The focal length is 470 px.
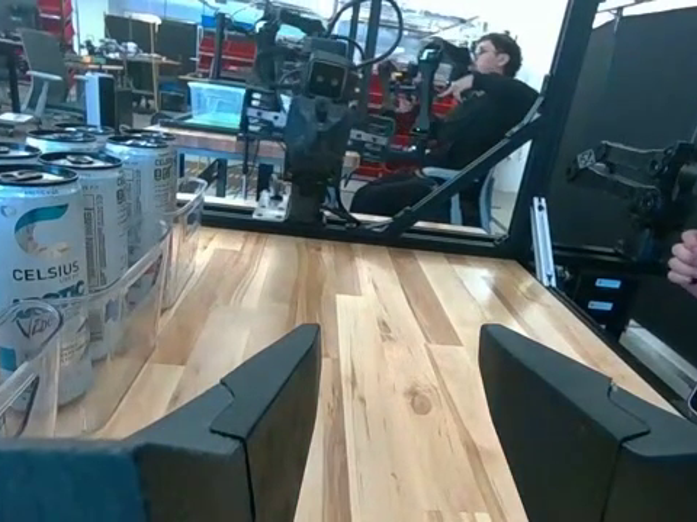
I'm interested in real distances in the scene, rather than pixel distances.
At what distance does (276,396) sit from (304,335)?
1.08 inches

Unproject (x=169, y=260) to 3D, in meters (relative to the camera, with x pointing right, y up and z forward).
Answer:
(-0.173, 0.001, 0.460)

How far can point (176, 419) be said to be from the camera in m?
0.063

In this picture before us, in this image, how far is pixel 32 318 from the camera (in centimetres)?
29.4

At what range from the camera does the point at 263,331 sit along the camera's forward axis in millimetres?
467

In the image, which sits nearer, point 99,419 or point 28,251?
point 28,251

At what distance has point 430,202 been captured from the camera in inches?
29.16

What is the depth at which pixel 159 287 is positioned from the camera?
0.444 meters

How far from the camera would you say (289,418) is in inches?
3.02

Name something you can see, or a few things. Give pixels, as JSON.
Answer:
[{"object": "person", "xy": [479, 100]}]

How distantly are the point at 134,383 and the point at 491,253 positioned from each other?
585 millimetres

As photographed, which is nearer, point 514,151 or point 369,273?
point 369,273

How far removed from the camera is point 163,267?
448mm

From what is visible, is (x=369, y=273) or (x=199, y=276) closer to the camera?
(x=199, y=276)

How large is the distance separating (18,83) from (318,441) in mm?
5080

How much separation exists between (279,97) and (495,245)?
42.6 cm

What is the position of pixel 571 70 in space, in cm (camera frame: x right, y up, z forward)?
(32.9, 28.2, 68.1)

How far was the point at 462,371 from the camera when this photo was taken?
43.8 centimetres
